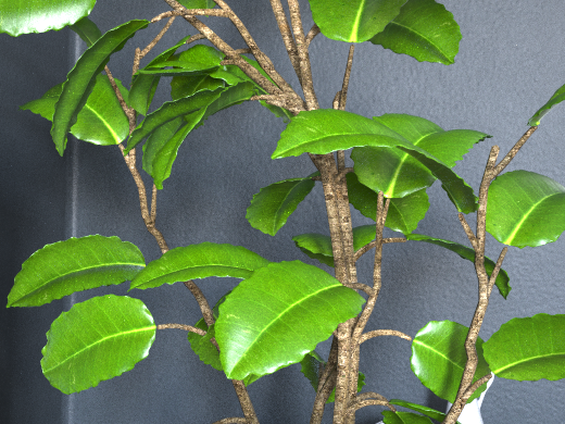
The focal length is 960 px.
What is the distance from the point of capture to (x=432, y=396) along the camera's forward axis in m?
2.21

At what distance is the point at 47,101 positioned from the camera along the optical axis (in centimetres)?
148

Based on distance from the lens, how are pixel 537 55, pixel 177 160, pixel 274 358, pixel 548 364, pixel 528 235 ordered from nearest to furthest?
1. pixel 274 358
2. pixel 548 364
3. pixel 528 235
4. pixel 537 55
5. pixel 177 160

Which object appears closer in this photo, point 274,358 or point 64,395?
point 274,358

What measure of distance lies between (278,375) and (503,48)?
0.91m

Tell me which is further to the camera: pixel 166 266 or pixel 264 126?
pixel 264 126

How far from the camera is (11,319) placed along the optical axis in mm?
2082

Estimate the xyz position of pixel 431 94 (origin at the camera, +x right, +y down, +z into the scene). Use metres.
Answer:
(0.34, -0.27, 2.21)

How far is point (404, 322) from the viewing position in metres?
2.22

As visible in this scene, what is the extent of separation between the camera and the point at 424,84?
87.1 inches

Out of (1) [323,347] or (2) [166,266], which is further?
(1) [323,347]

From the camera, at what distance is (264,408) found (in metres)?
2.29

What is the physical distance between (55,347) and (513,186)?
602 millimetres

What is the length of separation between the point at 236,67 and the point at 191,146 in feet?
3.41

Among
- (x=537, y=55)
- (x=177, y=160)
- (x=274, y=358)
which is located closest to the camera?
(x=274, y=358)

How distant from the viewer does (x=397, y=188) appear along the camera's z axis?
1.13 m

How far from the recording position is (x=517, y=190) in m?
1.22

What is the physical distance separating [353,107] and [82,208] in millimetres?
714

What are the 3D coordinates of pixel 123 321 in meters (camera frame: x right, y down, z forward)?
(-0.21, 0.14, 1.25)

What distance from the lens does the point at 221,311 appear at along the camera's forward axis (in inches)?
38.3

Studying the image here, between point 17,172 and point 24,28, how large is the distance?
0.91 m

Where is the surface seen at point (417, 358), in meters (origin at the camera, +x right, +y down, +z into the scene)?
(0.17, 0.18, 1.20)

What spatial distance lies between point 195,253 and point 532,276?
116 centimetres
